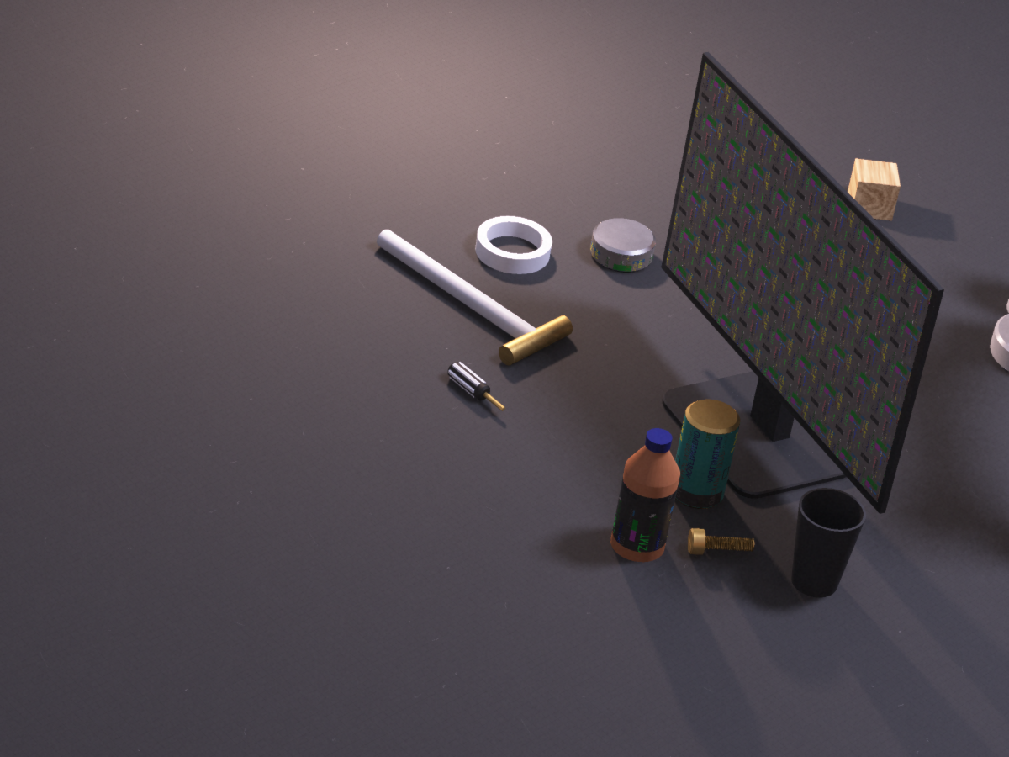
The range from the camera to the cube @ (875, 187) is 4.15 meters.
From where the picture was taken, the cup @ (825, 539) is about 3.44 meters away.
Measured in 3D, the distance from the bolt @ (716, 542) to the cup @ (825, 539) is 0.15 meters.
From where the picture was taken, the point at (681, 368) is about 3.83 meters away.
The depth of the bolt @ (716, 542) is 3.53 meters.
